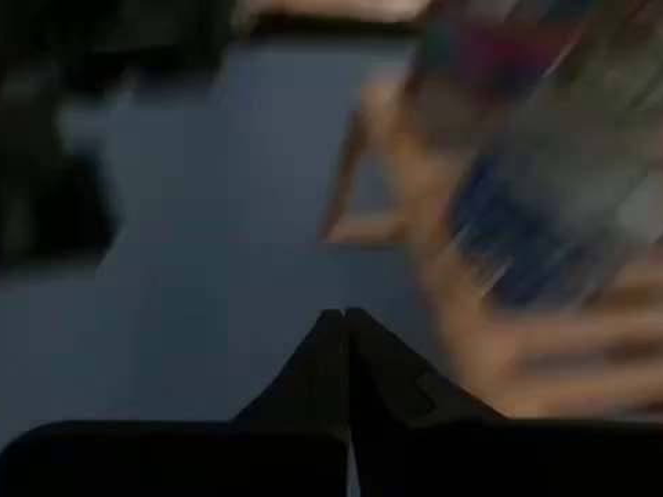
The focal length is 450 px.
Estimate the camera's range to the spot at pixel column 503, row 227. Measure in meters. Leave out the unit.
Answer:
0.200
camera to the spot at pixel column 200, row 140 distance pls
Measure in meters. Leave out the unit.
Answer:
0.486
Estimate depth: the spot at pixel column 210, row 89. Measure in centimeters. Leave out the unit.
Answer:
53.9
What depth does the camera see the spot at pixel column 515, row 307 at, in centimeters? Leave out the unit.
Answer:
21.8
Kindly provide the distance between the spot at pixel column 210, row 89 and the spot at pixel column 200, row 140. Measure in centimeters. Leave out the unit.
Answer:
9.2
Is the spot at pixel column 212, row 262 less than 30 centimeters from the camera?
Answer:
No
